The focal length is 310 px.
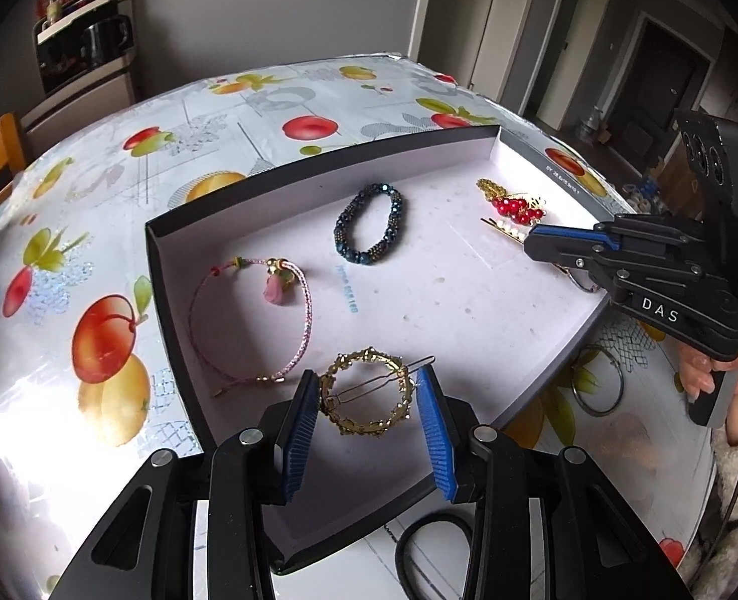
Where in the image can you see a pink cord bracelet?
[254, 316]

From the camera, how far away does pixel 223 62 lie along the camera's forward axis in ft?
2.796

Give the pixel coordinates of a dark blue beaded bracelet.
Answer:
(369, 223)

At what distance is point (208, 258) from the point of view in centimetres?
16.4

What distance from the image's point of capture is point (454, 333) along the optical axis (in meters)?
0.156

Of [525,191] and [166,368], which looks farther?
[525,191]

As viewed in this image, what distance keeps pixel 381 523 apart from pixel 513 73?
8.251 feet

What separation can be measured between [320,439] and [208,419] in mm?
48

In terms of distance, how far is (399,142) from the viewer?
19.5cm

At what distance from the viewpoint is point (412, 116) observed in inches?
12.00

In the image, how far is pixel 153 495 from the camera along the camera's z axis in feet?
0.156

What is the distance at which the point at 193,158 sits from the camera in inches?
9.05

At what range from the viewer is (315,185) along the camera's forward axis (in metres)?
0.182

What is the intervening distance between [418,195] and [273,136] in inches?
6.09

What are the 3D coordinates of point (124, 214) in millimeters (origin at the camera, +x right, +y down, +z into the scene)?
(-199, -70, 187)

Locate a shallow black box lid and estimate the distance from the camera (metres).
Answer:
(168,281), 0.134 metres

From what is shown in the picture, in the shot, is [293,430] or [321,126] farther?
[321,126]

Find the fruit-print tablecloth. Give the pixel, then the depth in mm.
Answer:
(118, 180), 211 mm

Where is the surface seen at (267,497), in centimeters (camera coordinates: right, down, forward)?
(-2.5, 4.9, 6.2)

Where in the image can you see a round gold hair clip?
(366,394)

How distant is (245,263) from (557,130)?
3.439 metres

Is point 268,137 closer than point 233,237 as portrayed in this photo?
No
